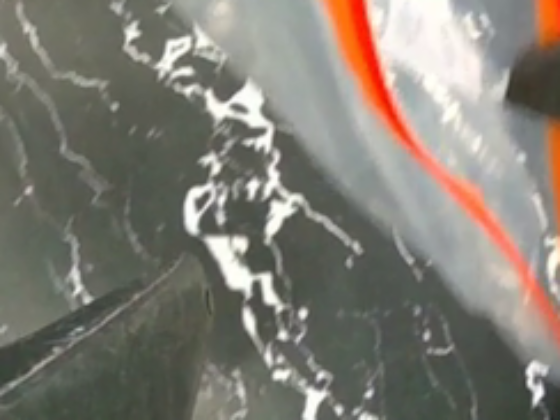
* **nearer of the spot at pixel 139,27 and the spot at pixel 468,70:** spot at pixel 139,27
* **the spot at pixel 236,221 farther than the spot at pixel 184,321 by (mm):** 270
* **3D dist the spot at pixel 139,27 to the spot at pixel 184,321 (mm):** 277
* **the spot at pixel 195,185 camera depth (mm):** 406
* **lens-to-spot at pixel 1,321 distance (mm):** 359
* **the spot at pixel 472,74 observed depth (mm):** 503
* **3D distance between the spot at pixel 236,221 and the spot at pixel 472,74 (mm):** 170
